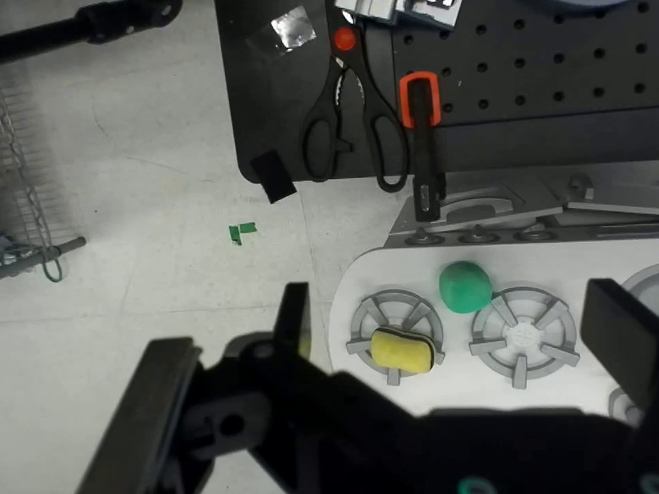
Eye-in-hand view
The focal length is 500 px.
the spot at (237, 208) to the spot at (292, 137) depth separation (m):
0.9
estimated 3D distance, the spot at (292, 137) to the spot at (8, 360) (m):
1.7
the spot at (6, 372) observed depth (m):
1.7
